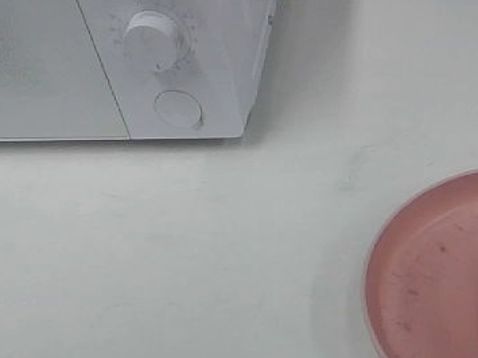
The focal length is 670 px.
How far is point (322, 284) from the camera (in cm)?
43.6
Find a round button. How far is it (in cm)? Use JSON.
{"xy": [177, 106], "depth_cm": 49.8}
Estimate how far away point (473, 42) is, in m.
0.61
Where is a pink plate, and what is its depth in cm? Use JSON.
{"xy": [443, 265], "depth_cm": 43.7}
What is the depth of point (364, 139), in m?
0.53
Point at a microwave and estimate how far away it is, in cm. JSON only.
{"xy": [7, 50], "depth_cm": 47.4}
